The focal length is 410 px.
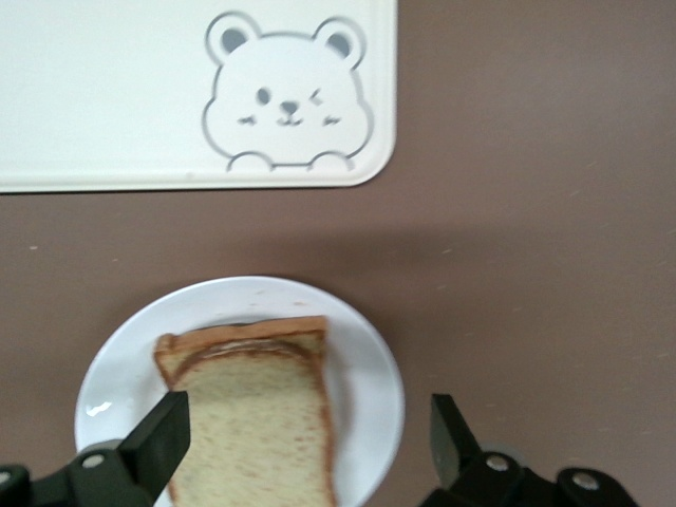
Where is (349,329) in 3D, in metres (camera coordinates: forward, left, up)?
(0.292, -0.006, -0.053)

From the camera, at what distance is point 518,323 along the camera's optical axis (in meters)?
0.35

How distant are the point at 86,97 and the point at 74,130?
22 millimetres

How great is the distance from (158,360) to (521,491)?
0.23 meters

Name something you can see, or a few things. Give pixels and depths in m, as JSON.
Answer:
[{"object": "white plate", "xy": [364, 364], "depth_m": 0.301}]

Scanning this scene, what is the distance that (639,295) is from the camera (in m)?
0.37

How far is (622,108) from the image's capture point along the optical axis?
328 mm

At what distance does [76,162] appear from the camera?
26.4cm

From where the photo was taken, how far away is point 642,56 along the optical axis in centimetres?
32.3

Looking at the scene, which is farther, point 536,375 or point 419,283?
point 536,375

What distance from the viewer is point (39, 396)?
291 mm

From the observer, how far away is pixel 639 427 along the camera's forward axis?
401mm

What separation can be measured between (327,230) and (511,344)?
0.19 meters

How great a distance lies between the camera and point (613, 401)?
1.275 ft

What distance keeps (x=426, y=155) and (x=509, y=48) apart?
0.10 metres

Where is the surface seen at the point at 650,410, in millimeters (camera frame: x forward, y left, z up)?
(399, -305, -153)

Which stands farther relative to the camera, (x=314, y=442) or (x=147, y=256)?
(x=147, y=256)

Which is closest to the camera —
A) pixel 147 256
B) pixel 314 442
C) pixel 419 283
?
pixel 314 442
